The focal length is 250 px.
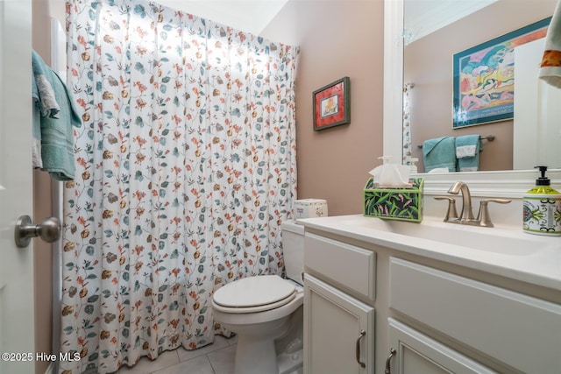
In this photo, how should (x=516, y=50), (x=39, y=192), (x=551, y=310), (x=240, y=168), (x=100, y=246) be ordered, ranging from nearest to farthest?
1. (x=551, y=310)
2. (x=516, y=50)
3. (x=39, y=192)
4. (x=100, y=246)
5. (x=240, y=168)

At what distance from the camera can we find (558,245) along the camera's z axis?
610mm

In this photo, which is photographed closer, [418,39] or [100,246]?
[418,39]

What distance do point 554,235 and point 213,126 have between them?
162 centimetres

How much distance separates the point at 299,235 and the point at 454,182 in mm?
844

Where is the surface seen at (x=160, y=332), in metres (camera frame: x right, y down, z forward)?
(-0.72, 0.88, 1.49)

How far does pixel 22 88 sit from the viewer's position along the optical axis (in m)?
0.54

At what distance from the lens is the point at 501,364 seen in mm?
469

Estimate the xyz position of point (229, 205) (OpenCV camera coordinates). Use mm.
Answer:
(-350, 126, 1690)

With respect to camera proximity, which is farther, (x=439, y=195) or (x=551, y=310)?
(x=439, y=195)

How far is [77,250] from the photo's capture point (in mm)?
1298

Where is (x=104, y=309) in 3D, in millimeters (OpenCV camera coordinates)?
(-947, 661, 1334)

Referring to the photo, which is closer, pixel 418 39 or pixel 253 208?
pixel 418 39

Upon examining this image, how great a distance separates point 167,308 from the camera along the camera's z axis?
1518mm

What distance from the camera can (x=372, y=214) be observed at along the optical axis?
1064mm

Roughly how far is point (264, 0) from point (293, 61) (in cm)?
87

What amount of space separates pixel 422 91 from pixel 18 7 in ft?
4.44

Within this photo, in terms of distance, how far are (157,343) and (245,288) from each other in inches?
25.6

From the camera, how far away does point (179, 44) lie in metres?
1.51

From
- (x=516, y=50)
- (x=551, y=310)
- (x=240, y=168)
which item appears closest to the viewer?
(x=551, y=310)

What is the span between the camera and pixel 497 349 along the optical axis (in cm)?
46

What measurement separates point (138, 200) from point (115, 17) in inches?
39.6

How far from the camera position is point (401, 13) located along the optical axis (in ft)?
3.89
